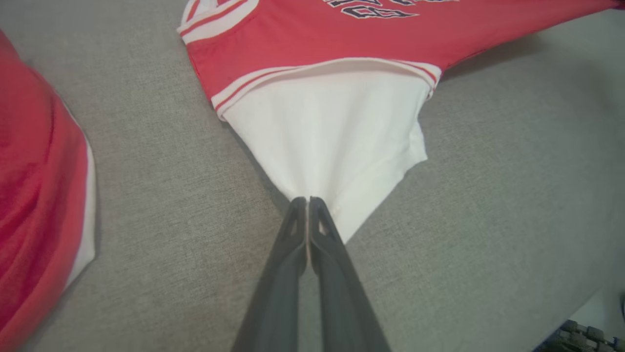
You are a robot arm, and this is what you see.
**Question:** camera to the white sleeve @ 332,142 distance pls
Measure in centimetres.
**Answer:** roughly 13.5 centimetres

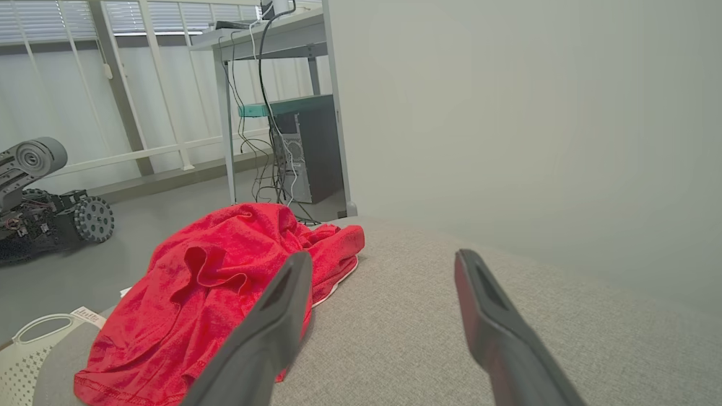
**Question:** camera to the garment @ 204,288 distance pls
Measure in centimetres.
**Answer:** roughly 34.4 centimetres

